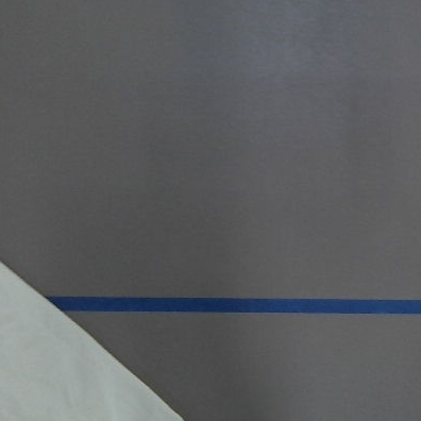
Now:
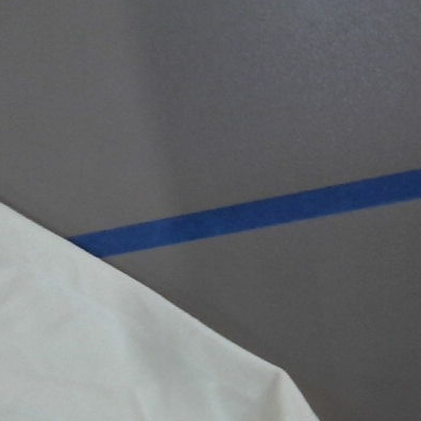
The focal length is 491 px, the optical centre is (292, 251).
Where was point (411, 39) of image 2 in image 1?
[248, 236]
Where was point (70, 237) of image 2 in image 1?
[46, 296]
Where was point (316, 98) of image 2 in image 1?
[196, 253]
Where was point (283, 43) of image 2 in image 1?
[185, 221]
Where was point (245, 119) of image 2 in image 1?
[157, 255]
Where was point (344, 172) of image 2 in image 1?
[203, 293]
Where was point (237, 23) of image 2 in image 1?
[163, 205]
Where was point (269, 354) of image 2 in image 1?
[145, 379]
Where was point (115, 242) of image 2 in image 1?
[72, 304]
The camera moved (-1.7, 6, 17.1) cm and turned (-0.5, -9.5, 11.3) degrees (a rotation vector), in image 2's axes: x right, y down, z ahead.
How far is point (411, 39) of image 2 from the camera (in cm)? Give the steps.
Match in image 1: (248, 236)
Lens distortion: small
Corrected for the turn = (248, 236) rotated by (0.5, 9.5, -11.3) degrees = (327, 233)
Disparity in y = 233 − 39 = 194 px
Pixels from centre = 233 − 251 = -18 px
Depth = (focal length × move down − pixels from centre × move ahead) / disparity = (491 × 6 − (-18) × 17.1) / 194 = (2946 − (-307.8)) / 194 = 3253.8 / 194 = 16.8 cm
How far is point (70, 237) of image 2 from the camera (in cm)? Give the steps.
Match in image 1: (46, 296)
Lens distortion: small
Corrected for the turn = (46, 296) rotated by (0.5, 9.5, -11.3) degrees = (153, 326)
Disparity in y = 326 − 237 = 89 px
Pixels from centre = 326 − 251 = 75 px
Depth = (focal length × move down − pixels from centre × move ahead) / disparity = (491 × 6 − 75 × 17.1) / 89 = (2946 − 1282.5) / 89 = 1663.5 / 89 = 18.7 cm
